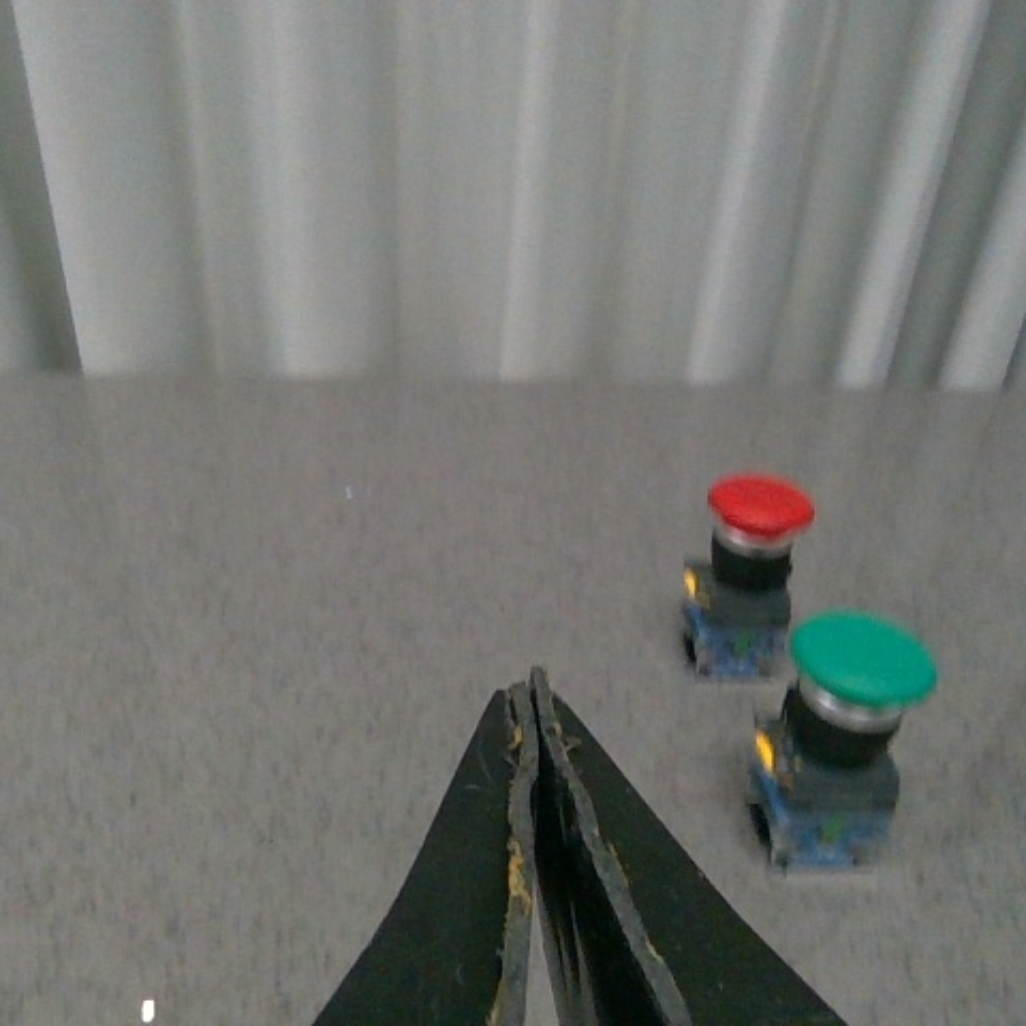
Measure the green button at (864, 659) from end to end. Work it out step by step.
Real span: about 3.5 cm
Edges: (794, 659), (930, 659)
Apparent span = 930 - 794 = 136 px
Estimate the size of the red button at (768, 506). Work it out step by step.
Real span: about 3.6 cm
Edges: (710, 506), (811, 506)
Apparent span = 811 - 710 = 101 px
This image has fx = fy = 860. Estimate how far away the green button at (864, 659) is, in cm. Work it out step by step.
Distance = focal length * real span / apparent span = 860 * 3.5 / 136 = 22.1 cm
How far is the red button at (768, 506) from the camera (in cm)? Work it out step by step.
Distance = focal length * real span / apparent span = 860 * 3.6 / 101 = 30.7 cm
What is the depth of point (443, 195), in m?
0.598
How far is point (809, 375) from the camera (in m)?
0.648
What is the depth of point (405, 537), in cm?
43.6
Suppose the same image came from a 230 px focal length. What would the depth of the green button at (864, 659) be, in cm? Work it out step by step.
Distance = focal length * real span / apparent span = 230 * 3.5 / 136 = 5.9 cm
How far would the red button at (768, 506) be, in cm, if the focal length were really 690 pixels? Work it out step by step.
Distance = focal length * real span / apparent span = 690 * 3.6 / 101 = 24.6 cm
